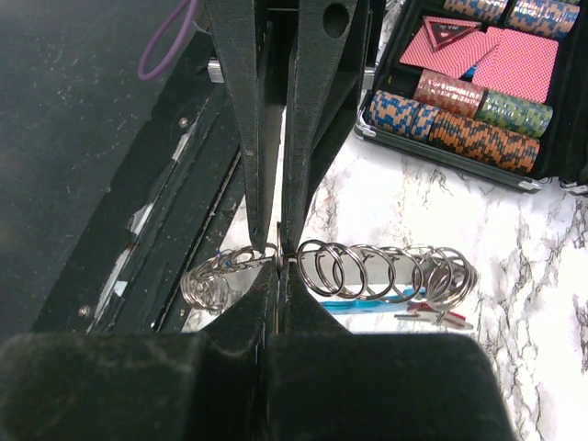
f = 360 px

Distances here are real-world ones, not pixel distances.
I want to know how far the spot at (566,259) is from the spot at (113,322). Approximately 47.6 centimeters
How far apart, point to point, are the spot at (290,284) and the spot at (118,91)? Approximately 44.9 centimeters
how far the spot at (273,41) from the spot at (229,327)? Approximately 10.1 centimeters
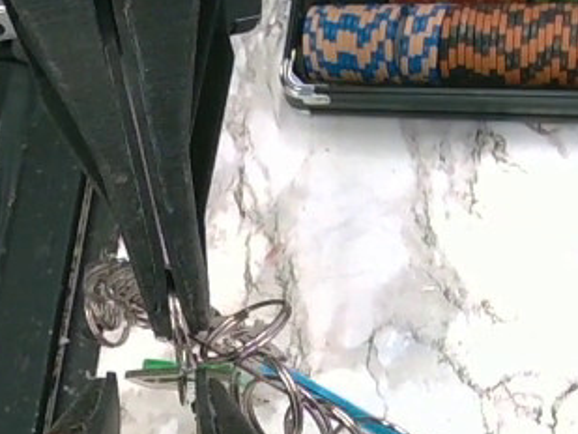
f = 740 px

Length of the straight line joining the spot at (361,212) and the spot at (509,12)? Approximately 11.8 centimeters
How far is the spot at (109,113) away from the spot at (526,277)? Approximately 28.9 centimeters
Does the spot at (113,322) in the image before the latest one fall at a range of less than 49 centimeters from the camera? Yep
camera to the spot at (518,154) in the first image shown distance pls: Approximately 35.9 centimeters
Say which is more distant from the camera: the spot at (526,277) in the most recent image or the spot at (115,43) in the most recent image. The spot at (526,277) in the most recent image
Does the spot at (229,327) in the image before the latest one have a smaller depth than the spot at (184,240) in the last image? Yep
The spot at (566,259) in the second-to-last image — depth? Approximately 36.8 centimeters
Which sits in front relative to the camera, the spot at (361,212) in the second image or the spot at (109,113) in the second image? The spot at (109,113) in the second image
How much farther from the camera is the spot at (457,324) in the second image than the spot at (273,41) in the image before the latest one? 24.8 centimeters
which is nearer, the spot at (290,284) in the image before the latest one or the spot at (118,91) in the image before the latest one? The spot at (290,284) in the image before the latest one
